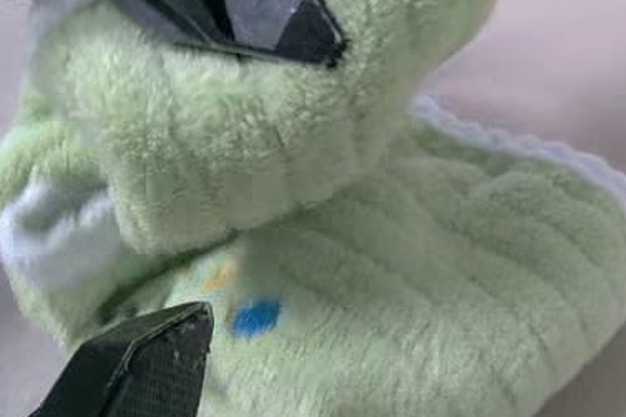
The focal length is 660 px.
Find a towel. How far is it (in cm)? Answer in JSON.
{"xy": [412, 271], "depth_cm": 14.8}
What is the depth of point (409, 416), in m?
0.134
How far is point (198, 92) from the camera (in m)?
0.100
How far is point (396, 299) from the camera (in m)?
0.144
